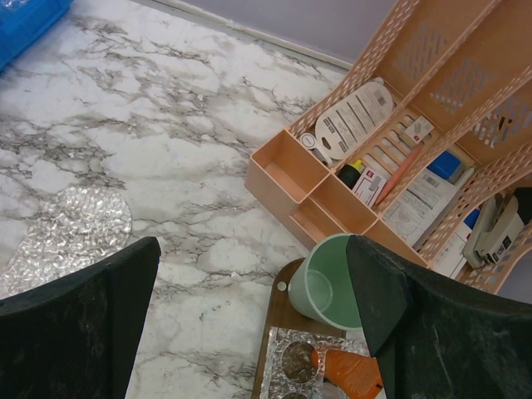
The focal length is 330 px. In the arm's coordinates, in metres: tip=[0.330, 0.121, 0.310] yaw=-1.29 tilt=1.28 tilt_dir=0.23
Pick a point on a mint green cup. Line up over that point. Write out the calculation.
Mint green cup: pixel (320, 288)
Spot straight below the gripper: (224, 303)
Offset right in the picture ≈ 0.120 m
Offset up in the picture ≈ 0.015 m
Picture right, in the arm's axes = (cos(yaw), sin(yaw)) = (cos(-1.29), sin(-1.29)) = (0.277, -0.961)
Picture up, in the arm's axes = (-sin(yaw), cos(yaw)) = (0.961, 0.277)
Move = offset right × picture right + offset up × picture up = 0.120 × (0.277, -0.961) + 0.015 × (0.961, 0.277) = (0.048, -0.111) m
New position = tip + move = (0.330, 0.121) + (0.048, -0.111) = (0.378, 0.010) m
Length of the move = √(0.048² + (-0.111)²) = 0.121 m
Lined up to begin with (within 0.02 m)? 0.121 ≥ 0.02, so no
